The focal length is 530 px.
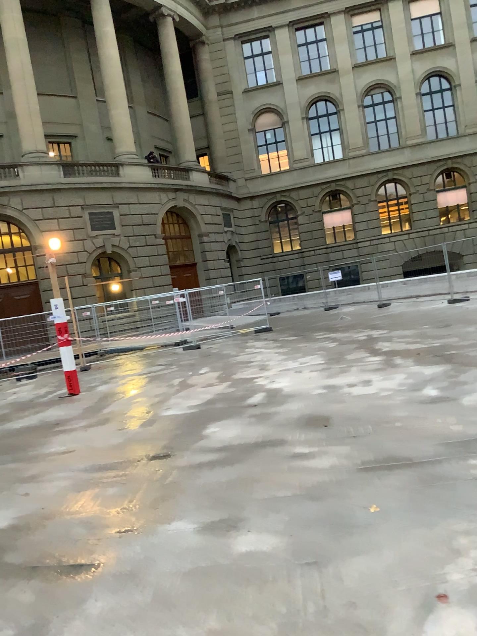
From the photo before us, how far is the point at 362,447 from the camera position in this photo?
4.41 meters

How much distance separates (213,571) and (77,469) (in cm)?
264

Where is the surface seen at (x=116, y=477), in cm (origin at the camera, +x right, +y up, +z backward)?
(-106, -146, -463)

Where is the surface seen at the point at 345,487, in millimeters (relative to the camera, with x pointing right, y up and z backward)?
(739, -1203, -3605)

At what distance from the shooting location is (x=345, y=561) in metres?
2.64

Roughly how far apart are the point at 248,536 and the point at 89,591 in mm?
910

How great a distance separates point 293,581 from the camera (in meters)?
2.55

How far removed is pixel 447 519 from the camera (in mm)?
2943

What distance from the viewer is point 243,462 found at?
4.49 meters

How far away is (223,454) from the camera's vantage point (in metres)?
4.80

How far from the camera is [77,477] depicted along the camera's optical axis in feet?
15.7

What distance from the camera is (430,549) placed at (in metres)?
2.65

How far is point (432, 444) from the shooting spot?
13.8 feet

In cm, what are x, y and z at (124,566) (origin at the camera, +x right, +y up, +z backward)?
(-64, -144, -298)
